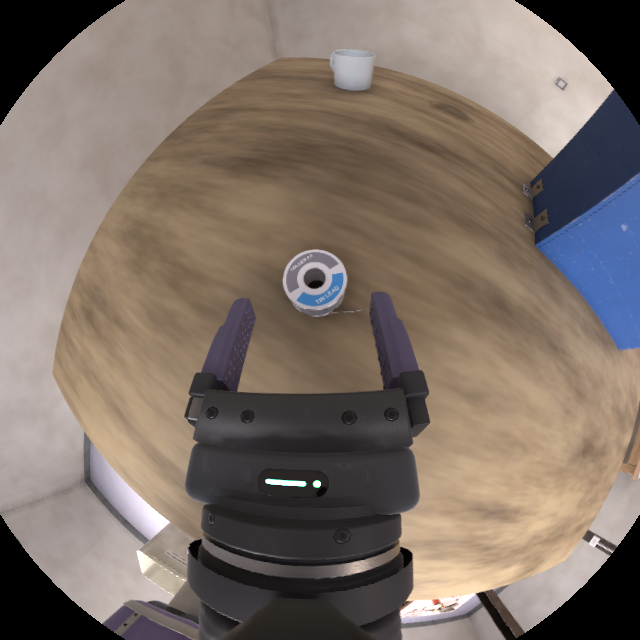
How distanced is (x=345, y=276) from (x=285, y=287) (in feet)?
0.160

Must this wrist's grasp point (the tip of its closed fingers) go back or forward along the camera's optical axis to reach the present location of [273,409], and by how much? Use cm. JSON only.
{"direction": "back", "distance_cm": 6.4}

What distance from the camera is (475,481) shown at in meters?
0.168

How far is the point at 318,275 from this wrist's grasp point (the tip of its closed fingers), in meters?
0.074

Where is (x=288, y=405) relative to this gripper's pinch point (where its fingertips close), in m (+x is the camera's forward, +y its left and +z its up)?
(-0.063, 0.004, -0.035)

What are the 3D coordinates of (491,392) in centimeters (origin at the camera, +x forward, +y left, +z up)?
(18.4, -18.4, -7.8)

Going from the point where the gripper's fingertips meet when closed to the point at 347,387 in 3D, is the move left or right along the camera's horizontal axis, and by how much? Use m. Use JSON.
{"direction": "right", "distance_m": 0.030}

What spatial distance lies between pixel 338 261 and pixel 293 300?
0.159 feet

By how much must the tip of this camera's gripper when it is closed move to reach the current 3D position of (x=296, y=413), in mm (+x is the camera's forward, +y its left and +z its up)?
(-66, 2, -37)

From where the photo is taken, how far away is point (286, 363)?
0.200m

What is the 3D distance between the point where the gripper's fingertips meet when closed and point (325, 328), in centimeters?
7.6

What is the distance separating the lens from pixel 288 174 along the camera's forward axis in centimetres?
23.3

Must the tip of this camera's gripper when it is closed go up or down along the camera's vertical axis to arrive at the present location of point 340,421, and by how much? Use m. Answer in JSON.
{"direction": "down", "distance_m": 0.038}

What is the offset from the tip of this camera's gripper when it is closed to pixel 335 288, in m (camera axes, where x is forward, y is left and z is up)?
(0.046, -0.018, 0.016)

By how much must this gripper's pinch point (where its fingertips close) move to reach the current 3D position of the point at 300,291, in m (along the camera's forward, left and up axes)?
(0.047, 0.010, 0.014)

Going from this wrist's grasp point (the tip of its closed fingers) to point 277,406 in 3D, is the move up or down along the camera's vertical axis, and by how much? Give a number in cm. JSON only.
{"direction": "down", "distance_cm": 3.6}

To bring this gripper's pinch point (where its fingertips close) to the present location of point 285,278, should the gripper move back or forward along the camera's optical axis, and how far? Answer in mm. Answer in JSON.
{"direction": "forward", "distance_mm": 49}

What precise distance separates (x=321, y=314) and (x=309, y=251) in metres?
0.057

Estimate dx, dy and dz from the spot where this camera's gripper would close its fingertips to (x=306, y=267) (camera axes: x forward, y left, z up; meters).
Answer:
(0.050, 0.005, 0.034)

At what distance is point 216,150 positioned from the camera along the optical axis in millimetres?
251
